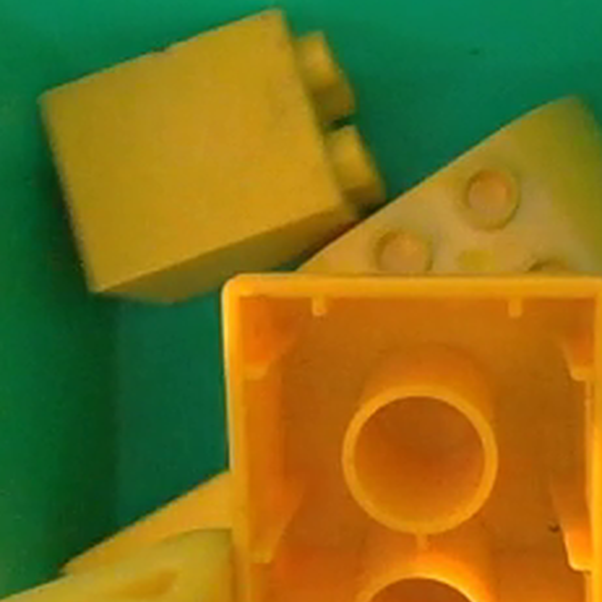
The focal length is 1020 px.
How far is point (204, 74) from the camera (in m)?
0.149
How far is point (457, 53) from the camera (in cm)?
16.0
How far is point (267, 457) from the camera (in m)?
0.091
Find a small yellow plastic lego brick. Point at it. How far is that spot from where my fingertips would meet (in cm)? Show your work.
Where the fingertips would meet: pixel (421, 574), depth ≈ 9.3 cm
Small yellow plastic lego brick: pixel (207, 168), depth ≈ 14.7 cm
Ahead = object depth - fingertip depth = 14.7 - 9.3 = 5.4 cm
Right of the fingertips ≈ -3.0 cm
Down from the fingertips ≈ -3.8 cm
Total distance = √(ahead² + right² + down²) = √(5.4² + (-3.0)² + (-3.8)²) = 7.3 cm
